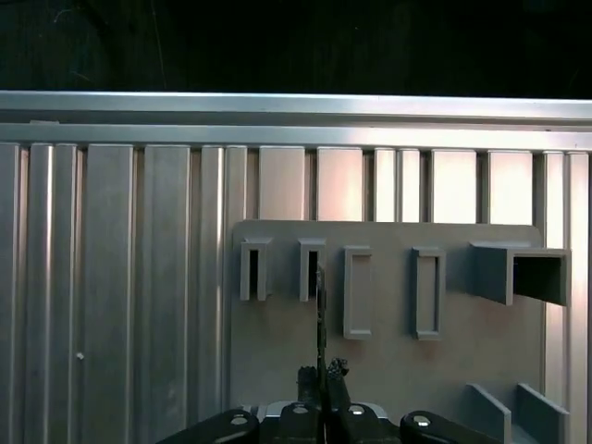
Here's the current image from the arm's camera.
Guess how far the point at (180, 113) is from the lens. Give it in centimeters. 24.8 centimeters
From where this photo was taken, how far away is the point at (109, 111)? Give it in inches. 9.7 inches
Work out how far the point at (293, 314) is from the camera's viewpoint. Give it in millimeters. 243 millimeters
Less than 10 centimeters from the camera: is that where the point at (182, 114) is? Nope
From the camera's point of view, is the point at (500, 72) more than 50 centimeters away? Yep
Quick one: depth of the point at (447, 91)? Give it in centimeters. 100.0 centimeters
